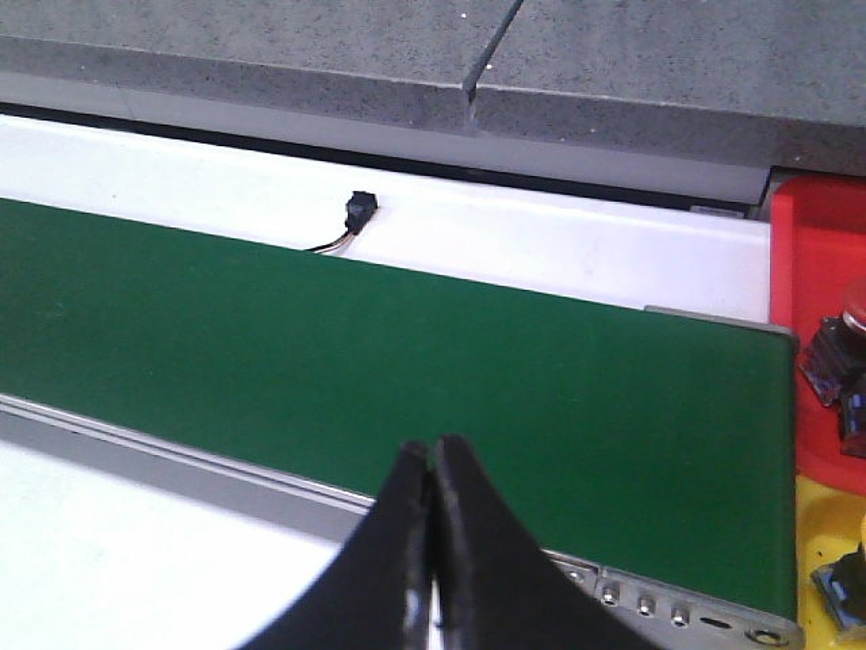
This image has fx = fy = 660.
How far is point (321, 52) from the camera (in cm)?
55.7
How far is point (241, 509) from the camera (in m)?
0.394
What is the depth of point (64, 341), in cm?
40.2
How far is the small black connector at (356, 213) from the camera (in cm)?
57.0
